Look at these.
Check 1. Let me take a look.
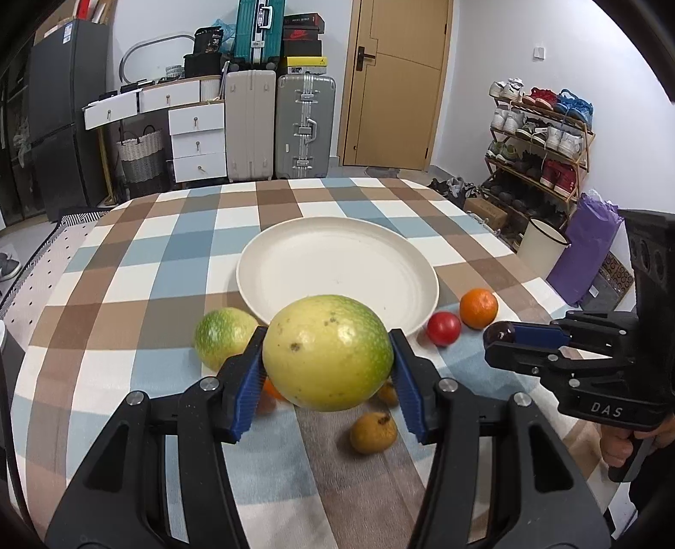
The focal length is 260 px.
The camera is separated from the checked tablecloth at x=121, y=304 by 21 centimetres.
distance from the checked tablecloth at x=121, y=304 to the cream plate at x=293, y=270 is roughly 20 centimetres
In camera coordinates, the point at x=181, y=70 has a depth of 105 centimetres.
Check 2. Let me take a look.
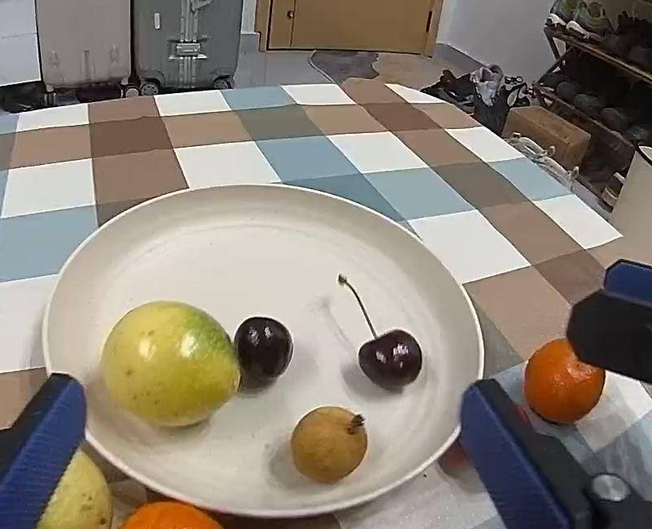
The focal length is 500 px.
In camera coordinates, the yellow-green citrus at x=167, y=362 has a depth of 16 centimetres.
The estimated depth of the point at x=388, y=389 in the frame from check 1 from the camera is 16 centimetres.
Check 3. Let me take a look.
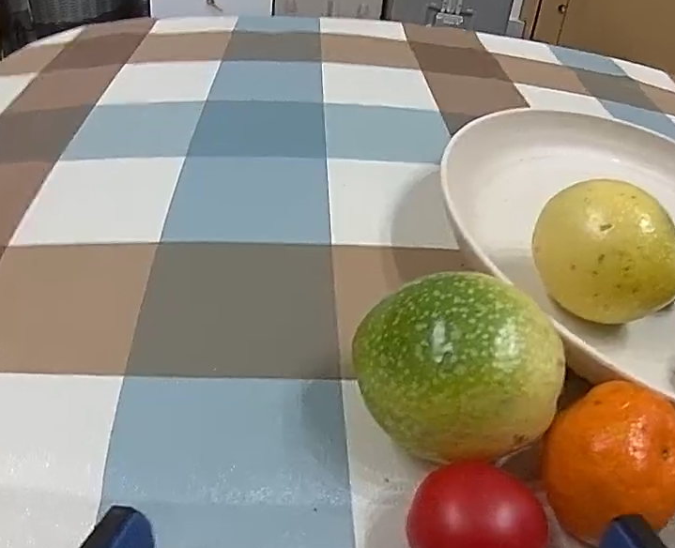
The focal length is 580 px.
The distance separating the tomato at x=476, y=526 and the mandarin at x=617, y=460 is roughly 4 centimetres.
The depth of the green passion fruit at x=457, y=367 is 12 centimetres.
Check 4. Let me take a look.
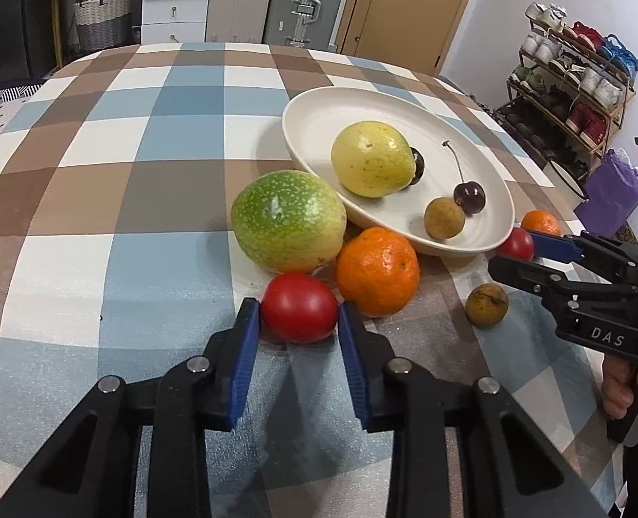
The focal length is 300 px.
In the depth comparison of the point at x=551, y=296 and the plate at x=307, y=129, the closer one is the point at x=551, y=296.
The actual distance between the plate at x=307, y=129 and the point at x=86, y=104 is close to 22 centimetres.
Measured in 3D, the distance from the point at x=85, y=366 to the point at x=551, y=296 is 24 centimetres.
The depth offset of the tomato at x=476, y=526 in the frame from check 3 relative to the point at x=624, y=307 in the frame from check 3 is -6 centimetres.
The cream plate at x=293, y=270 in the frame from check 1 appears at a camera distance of 28 centimetres.
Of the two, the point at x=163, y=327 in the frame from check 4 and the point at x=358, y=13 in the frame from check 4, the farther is the point at x=358, y=13 in the frame from check 4.
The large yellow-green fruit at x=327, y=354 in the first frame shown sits 8 centimetres from the camera.
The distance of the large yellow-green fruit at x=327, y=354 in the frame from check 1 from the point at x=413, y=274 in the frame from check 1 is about 22 centimetres.
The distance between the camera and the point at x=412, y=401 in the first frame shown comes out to 8 centimetres.
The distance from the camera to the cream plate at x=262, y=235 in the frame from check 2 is 29 centimetres.
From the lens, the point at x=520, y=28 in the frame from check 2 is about 190 centimetres away.
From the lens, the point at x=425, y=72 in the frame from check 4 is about 202 centimetres away.
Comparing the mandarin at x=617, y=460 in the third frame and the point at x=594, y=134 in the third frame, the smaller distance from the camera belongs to the mandarin at x=617, y=460 in the third frame.
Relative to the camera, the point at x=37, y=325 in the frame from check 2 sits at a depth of 22 centimetres.
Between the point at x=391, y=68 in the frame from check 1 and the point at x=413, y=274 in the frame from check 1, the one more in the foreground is the point at x=413, y=274 in the frame from check 1.
